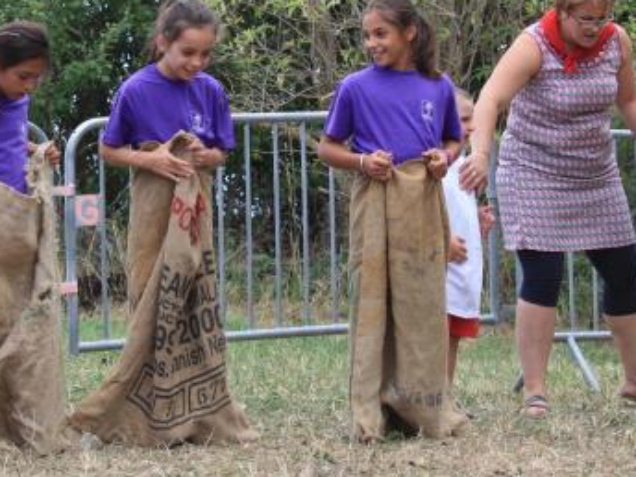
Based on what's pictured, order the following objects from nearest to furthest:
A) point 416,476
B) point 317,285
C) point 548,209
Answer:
point 416,476 → point 548,209 → point 317,285

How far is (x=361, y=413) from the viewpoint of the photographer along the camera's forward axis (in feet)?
39.7

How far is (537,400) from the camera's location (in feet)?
43.7

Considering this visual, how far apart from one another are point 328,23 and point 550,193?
11736mm

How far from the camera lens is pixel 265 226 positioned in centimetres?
2127

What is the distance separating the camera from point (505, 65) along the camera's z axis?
12.8 meters

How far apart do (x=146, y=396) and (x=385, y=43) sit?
4.98 feet

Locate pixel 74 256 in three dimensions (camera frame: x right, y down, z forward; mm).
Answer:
(-1151, 83, 16223)

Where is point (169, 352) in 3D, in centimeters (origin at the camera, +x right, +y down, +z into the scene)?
(-53, 40, 1220)

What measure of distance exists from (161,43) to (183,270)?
81cm

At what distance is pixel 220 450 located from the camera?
11.9m

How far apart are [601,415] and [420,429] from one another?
131cm

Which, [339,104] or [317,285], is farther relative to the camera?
[317,285]

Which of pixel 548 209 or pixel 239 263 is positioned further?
pixel 239 263

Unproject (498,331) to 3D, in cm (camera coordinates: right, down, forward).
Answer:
(111, 58, 2119)

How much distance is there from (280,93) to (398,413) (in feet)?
53.0

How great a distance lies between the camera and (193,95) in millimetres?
12403

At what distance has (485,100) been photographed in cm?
1264

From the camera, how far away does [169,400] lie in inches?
480

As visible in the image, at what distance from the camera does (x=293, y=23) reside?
1177 inches

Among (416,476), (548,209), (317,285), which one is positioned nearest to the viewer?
(416,476)

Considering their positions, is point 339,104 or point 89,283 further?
point 89,283

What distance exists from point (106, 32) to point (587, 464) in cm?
2364
